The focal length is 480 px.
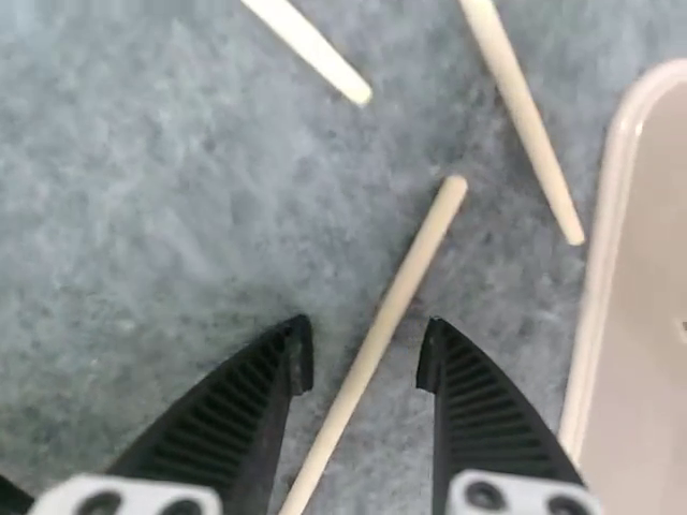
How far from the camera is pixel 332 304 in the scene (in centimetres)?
12.5

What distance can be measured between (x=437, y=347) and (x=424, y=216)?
0.033 meters

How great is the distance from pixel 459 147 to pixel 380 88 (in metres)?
0.026

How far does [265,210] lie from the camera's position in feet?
0.367

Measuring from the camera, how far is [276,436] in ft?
0.350

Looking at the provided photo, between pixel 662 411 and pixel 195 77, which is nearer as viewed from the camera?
pixel 195 77

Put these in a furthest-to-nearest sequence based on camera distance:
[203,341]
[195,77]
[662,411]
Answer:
[662,411] → [203,341] → [195,77]

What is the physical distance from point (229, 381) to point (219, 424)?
0.011 m

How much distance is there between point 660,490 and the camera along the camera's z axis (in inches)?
7.83

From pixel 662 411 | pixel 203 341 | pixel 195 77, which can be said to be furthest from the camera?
pixel 662 411

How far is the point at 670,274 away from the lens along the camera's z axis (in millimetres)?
155

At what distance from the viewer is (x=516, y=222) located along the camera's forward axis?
0.439 ft

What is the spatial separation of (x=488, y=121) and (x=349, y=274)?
52 mm

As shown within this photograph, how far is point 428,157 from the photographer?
119 millimetres

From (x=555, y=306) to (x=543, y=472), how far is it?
0.250ft

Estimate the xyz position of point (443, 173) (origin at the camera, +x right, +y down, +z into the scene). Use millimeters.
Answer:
(23, -22, 122)

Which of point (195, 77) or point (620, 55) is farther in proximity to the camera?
point (620, 55)

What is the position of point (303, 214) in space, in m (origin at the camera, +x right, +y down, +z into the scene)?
(-0.012, -0.011, 0.115)

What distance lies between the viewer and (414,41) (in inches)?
4.27

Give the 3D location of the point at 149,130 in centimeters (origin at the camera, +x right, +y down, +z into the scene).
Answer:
(-4.1, -2.6, 9.9)

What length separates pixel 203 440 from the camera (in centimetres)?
8.9

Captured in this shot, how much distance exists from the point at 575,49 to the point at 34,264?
0.134 meters
